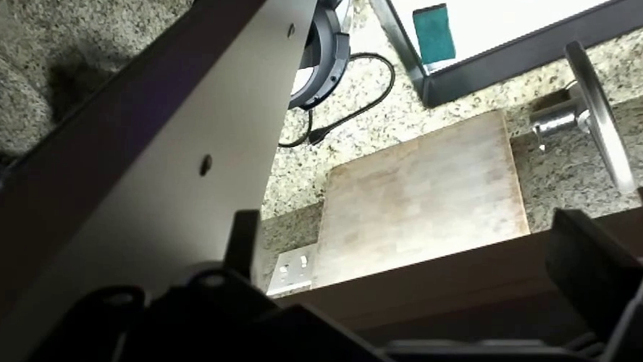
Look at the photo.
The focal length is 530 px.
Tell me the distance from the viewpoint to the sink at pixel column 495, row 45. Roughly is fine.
It's about 1.12 meters away.
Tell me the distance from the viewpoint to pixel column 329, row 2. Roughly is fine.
It's about 0.76 meters away.
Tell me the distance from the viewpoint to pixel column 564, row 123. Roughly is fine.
It's about 0.94 meters away.
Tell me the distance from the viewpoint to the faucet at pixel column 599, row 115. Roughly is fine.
It's about 0.65 meters away.
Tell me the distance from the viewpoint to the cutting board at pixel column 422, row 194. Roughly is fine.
It's about 0.96 meters away.
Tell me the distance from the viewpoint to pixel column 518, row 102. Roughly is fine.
It's about 1.01 meters away.
